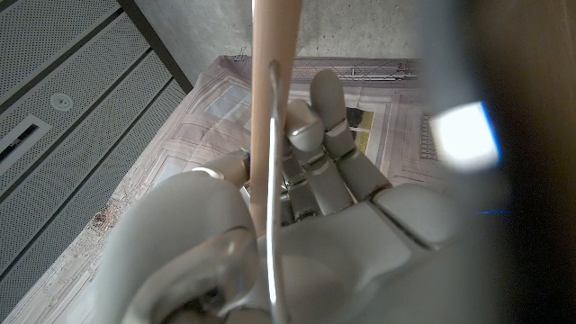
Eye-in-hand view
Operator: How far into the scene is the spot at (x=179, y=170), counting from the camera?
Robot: It's roughly 52.5cm from the lens.
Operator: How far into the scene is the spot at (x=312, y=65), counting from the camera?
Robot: It's roughly 72.0cm from the lens.
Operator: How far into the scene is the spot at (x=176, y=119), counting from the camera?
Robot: It's roughly 64.9cm from the lens.
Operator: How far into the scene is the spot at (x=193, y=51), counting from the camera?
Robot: It's roughly 119.7cm from the lens.
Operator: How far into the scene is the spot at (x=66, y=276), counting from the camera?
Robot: It's roughly 46.8cm from the lens.
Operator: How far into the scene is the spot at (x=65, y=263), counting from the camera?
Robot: It's roughly 49.2cm from the lens.
